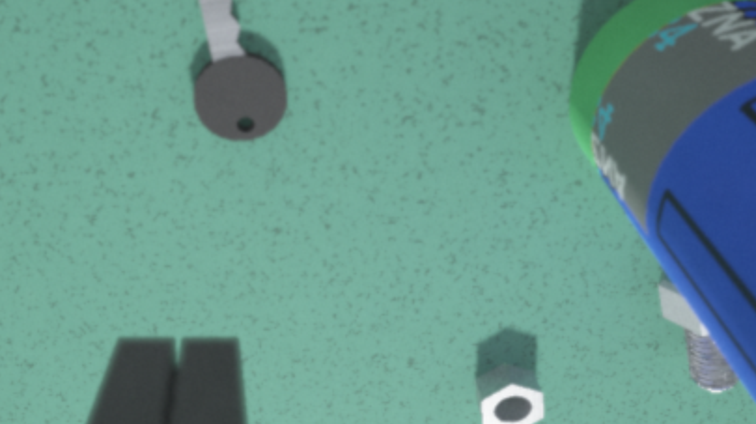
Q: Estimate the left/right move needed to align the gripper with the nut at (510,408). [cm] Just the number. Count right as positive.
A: 7.8
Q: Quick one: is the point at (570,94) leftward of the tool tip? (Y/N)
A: N.
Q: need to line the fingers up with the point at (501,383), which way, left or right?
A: right
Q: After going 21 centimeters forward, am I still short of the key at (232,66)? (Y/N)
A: N.
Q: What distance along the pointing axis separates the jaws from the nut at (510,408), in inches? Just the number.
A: 3.9
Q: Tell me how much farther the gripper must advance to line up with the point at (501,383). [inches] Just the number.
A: 3.8
